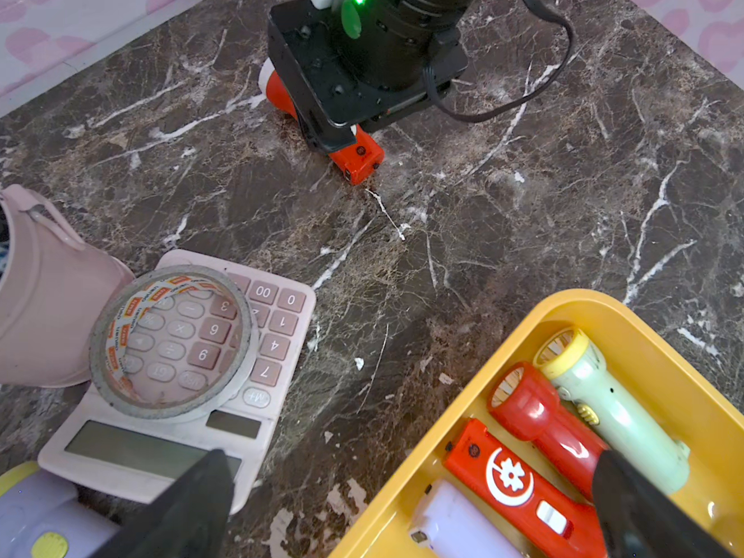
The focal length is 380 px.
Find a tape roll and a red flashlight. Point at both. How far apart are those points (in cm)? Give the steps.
Tape roll: at (170, 280), depth ≈ 25.3 cm
Red flashlight: at (559, 524), depth ≈ 23.5 cm
Difference across the image ≈ 29.0 cm
Depth difference = 25.3 - 23.5 = 1.8 cm
Distance = √(difference across the image² + depth difference²) = √(29.0² + 1.8²) = 29.1 cm
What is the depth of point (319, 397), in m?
0.278
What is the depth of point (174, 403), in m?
0.219
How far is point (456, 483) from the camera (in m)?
0.267
